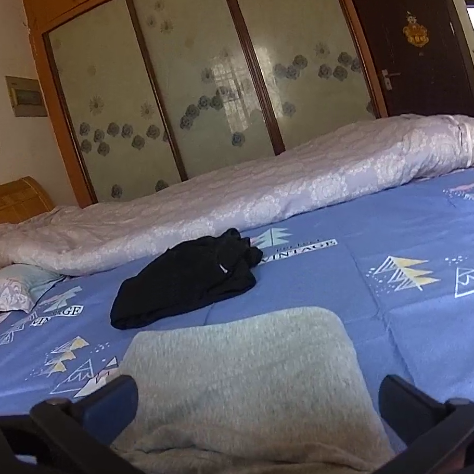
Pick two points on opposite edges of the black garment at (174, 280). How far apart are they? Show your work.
True size ≈ 29.7 cm
Edges: (114, 301), (262, 251)
Size in the image = √((262 − 114)² + (301 − 251)²) = 156 px
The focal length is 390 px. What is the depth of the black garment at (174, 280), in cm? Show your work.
Depth = focal length × true size / size in the image = 390 × 29.7 / 156 = 74.2 cm
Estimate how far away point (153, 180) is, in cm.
238.7
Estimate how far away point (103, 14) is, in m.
1.959
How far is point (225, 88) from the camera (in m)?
2.186
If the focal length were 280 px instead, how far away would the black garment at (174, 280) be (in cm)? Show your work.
Depth = focal length × true size / size in the image = 280 × 29.7 / 156 = 53.3 cm
